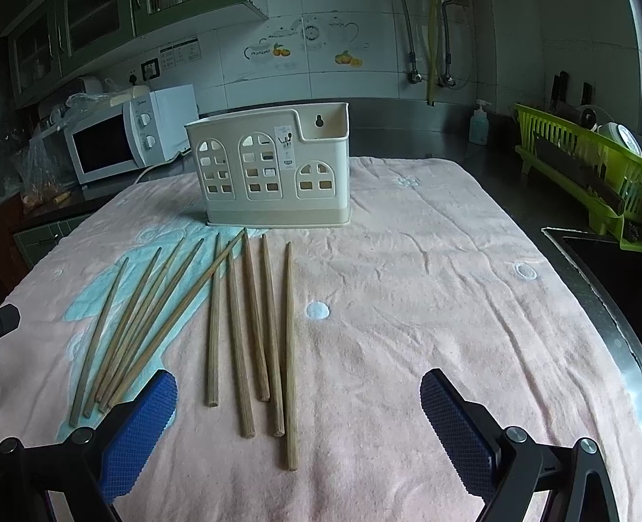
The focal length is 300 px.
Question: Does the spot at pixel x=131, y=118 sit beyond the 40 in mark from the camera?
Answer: nope

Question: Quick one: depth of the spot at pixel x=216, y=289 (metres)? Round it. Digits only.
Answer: 0.27

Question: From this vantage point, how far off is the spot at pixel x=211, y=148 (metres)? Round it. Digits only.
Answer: 0.33

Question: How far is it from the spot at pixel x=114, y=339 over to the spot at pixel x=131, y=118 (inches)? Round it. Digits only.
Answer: 32

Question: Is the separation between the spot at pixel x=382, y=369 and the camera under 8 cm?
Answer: nope

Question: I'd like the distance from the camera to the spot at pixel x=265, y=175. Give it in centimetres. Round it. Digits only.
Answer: 34

